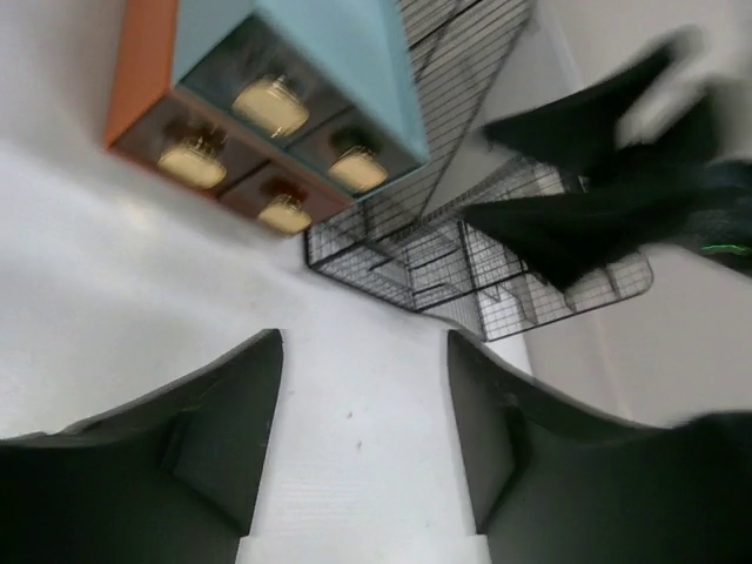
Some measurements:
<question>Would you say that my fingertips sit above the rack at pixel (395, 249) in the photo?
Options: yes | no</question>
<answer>no</answer>
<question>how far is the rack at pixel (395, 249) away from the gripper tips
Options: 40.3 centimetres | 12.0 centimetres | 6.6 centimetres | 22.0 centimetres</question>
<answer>40.3 centimetres</answer>
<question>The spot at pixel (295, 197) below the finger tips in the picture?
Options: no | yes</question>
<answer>no</answer>
